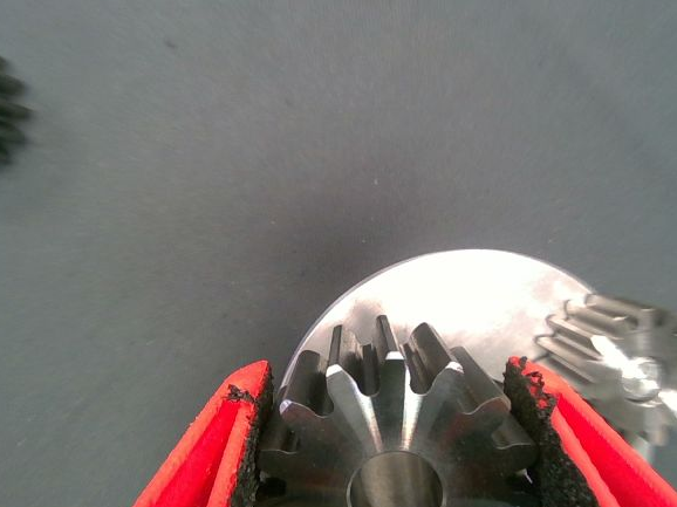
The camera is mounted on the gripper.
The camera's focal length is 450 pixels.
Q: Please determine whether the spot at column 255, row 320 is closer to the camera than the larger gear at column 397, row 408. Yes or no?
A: no
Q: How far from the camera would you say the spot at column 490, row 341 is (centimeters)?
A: ~14.7 cm
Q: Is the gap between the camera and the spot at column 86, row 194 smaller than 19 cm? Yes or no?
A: yes
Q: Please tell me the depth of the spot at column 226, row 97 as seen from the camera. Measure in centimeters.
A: ~14.3 cm
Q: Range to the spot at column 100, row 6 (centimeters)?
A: ~13.8 cm
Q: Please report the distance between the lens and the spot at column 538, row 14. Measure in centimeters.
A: ~14.8 cm
